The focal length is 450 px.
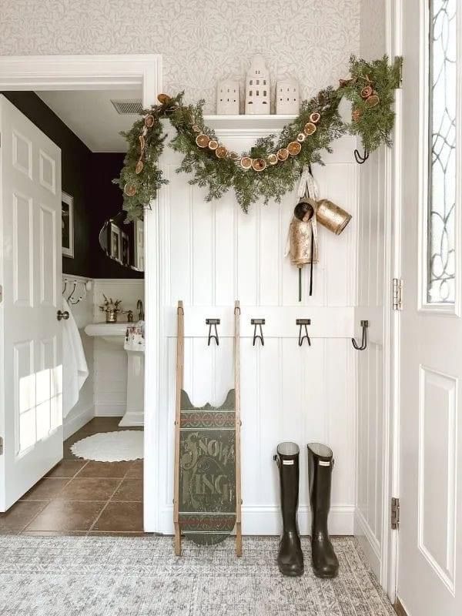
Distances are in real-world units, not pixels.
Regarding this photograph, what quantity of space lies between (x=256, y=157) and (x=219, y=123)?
24 centimetres

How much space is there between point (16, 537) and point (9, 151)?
1914 mm

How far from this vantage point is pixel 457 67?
45.6 inches

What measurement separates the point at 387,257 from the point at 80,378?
249 centimetres

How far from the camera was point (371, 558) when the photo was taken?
1789mm

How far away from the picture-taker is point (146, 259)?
2037 millimetres

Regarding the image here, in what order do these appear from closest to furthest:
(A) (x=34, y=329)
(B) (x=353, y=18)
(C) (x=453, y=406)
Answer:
1. (C) (x=453, y=406)
2. (B) (x=353, y=18)
3. (A) (x=34, y=329)

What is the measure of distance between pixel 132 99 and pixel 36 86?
1220 millimetres

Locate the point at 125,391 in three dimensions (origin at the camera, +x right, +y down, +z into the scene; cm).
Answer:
(-101, 80, 427)

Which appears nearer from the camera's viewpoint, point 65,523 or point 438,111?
point 438,111

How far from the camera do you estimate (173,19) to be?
1999 millimetres

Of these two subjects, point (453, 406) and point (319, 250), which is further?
point (319, 250)

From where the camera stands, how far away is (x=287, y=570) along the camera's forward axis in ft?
5.73

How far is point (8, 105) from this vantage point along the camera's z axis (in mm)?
2344

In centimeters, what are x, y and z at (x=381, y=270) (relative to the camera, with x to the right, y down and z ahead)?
(57, -14, 171)

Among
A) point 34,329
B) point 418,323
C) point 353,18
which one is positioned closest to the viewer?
point 418,323

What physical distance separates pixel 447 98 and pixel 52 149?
2.45 m

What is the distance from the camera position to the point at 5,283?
7.54ft

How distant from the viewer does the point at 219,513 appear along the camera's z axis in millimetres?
1892

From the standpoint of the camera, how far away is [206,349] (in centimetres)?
206

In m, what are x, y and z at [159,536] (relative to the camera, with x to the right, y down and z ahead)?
(-0.33, 1.05, 2.05)

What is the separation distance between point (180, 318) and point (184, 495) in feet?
2.48
